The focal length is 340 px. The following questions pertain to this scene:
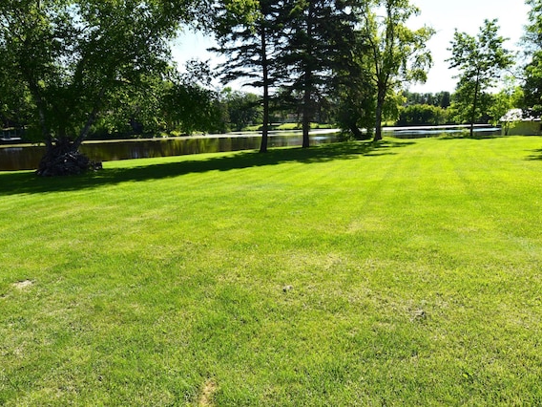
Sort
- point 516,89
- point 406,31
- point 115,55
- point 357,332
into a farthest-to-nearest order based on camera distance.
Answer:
point 406,31 > point 516,89 > point 115,55 > point 357,332

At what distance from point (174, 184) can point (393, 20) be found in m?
29.5

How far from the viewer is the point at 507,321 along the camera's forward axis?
302 cm

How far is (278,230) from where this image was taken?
5.70 meters

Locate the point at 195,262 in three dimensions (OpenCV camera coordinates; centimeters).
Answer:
(-104, 80, 459)

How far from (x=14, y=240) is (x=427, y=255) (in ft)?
21.6

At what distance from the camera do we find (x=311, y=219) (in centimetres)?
628

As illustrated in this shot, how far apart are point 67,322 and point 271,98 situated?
22.4m

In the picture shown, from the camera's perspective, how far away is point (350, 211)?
21.8 feet

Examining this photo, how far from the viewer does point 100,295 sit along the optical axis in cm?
380

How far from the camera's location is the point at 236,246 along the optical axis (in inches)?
199

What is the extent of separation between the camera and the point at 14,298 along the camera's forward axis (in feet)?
12.5

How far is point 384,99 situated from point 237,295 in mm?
35938

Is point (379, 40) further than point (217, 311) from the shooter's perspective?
Yes

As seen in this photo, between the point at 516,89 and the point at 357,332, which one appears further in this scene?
the point at 516,89

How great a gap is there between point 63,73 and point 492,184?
60.9ft

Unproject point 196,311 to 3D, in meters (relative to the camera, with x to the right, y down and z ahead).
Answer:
(-0.76, 1.10, 3.40)

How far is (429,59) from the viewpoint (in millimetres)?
32408

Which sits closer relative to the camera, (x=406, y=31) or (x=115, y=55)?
(x=115, y=55)

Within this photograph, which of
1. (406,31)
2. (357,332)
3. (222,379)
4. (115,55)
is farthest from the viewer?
(406,31)

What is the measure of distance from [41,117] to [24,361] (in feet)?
53.0

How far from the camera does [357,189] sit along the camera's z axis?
8.81 metres

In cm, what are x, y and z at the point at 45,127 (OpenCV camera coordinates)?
(-1051, -353, 1562)
